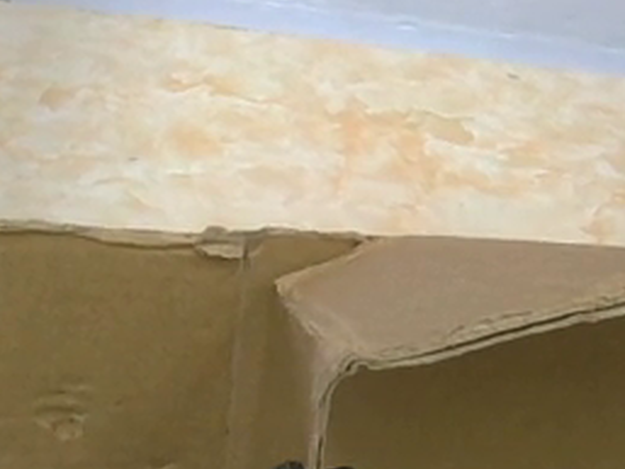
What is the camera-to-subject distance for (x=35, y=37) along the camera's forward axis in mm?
522

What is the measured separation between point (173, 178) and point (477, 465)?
0.294 m

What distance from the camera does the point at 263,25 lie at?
0.574 metres

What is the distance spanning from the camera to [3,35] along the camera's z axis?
1.703 ft

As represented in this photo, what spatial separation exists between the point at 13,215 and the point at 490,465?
0.942 feet

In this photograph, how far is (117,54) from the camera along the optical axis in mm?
522

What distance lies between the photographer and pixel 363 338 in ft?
0.403

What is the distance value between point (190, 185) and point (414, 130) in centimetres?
13.3

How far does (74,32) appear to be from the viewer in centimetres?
53.3

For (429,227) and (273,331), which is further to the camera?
(429,227)

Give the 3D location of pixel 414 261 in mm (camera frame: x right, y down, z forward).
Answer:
(16, 4, 151)

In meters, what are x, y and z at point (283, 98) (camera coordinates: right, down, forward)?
(-0.015, -0.070, 0.515)

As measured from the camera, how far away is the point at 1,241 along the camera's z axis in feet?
0.490

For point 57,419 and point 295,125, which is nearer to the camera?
point 57,419

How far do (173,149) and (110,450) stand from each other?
30.8 cm

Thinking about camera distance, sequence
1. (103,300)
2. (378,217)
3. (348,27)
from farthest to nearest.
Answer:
1. (348,27)
2. (378,217)
3. (103,300)

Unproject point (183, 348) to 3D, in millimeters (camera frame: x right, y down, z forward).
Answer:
(-22, 20, 162)

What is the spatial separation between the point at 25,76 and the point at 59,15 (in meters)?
0.066

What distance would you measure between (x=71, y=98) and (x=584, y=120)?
0.281 meters

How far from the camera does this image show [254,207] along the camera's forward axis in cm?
44.1

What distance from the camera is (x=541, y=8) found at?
0.608 m

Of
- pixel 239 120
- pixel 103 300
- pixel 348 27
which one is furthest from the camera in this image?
pixel 348 27

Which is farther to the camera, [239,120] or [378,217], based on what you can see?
[239,120]
